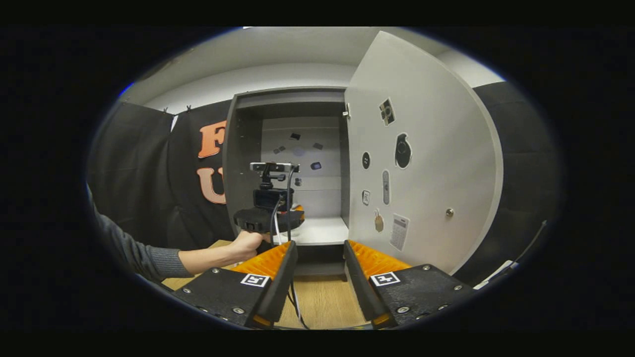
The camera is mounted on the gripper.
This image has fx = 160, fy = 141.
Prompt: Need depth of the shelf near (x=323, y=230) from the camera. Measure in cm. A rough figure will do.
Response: 63 cm.

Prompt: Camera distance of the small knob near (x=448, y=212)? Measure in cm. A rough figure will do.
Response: It's 9 cm away.

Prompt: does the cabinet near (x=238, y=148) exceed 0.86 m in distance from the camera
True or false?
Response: false

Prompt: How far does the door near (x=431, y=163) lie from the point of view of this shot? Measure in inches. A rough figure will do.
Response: 5 in.

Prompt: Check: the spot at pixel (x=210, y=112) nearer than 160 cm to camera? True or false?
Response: true

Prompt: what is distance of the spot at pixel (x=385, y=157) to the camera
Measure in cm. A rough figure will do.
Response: The spot at pixel (x=385, y=157) sits about 21 cm away.

